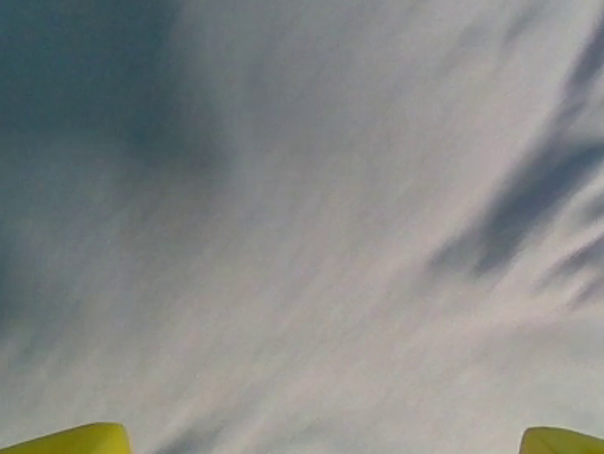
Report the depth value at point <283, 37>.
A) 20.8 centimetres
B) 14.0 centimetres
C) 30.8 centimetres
B

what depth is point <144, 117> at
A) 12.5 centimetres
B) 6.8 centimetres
A

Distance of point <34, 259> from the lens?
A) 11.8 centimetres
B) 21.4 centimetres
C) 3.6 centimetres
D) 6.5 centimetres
A

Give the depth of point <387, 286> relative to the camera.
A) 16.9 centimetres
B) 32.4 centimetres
A

